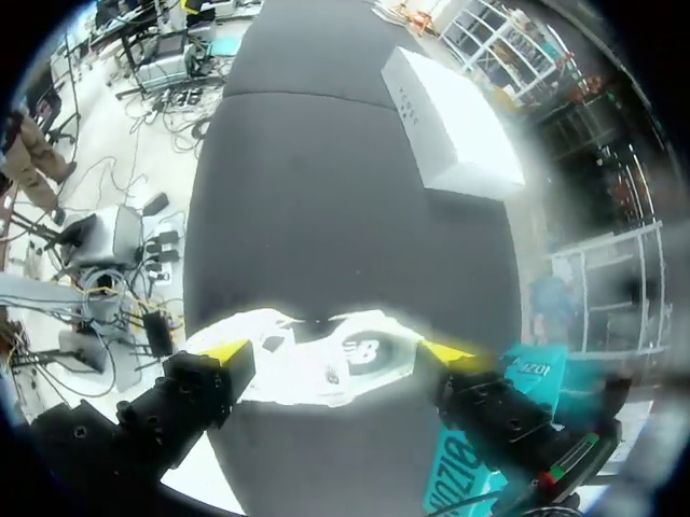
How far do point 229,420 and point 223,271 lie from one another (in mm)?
217

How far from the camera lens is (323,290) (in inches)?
12.31

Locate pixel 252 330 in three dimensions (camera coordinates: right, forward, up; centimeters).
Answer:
(-9.5, 23.2, -7.6)

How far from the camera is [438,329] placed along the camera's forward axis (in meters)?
0.357

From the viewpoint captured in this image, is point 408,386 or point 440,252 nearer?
point 408,386

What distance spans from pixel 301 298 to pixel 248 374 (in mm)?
205

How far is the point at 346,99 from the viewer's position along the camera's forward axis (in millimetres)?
394

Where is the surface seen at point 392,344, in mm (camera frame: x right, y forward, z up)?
(65, 254, -99)

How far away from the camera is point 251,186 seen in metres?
0.308

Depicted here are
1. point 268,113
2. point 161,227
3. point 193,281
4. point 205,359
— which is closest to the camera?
point 205,359

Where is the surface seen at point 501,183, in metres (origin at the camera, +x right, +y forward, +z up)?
(0.355, 0.380, 0.169)

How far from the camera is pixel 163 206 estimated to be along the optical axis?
894mm

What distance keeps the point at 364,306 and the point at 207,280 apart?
0.224 metres

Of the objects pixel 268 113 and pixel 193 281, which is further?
pixel 268 113

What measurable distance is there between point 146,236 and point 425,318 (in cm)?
110.4

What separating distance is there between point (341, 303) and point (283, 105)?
373 mm

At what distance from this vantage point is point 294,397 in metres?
0.189

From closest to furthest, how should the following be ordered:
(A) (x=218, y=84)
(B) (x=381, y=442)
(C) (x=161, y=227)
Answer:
1. (B) (x=381, y=442)
2. (C) (x=161, y=227)
3. (A) (x=218, y=84)

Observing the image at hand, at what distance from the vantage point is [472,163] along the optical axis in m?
0.322

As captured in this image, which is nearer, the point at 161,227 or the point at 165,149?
the point at 161,227

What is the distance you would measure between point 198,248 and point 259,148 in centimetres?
18.4

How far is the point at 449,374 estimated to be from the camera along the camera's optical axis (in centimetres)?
7.4

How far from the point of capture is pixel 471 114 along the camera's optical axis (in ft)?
1.215
